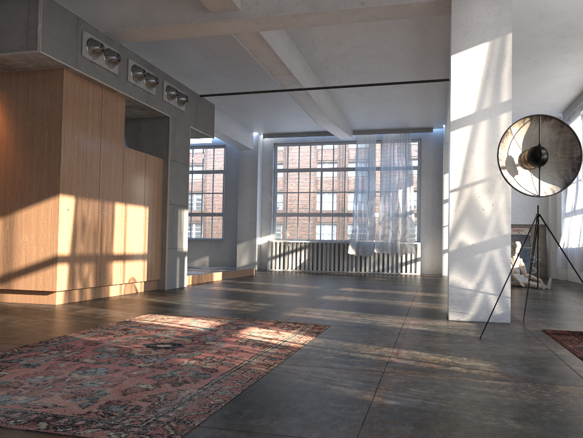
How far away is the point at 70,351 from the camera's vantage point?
328cm

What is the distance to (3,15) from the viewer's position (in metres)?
5.42

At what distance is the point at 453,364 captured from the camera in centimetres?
313

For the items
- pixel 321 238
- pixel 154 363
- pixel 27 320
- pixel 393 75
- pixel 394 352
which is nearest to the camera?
pixel 154 363

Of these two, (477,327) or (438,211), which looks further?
(438,211)

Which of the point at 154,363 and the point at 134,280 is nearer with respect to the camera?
the point at 154,363

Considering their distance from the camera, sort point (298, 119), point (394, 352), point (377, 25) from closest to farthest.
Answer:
point (394, 352) → point (377, 25) → point (298, 119)

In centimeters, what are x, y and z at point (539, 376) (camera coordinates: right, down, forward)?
(129, 83, 287)

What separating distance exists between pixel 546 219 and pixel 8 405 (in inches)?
523

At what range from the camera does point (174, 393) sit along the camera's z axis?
2409 millimetres

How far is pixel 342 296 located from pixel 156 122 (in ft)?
13.1

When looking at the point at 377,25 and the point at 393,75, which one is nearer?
the point at 377,25

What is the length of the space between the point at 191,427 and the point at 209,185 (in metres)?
13.8

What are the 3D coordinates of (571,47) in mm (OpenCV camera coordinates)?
(4142, -2924, 8070)

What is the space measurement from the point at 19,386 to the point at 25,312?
3021mm

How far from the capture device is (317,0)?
5.69m

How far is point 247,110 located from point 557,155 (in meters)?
8.86

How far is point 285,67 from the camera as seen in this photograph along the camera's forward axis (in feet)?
25.7

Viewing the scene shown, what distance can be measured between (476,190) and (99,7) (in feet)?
16.8

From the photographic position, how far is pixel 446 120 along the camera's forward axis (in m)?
12.0

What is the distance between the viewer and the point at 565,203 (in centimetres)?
1218

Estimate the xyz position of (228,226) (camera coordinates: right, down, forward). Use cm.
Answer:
(-257, -12, 1523)

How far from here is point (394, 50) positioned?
8.33m
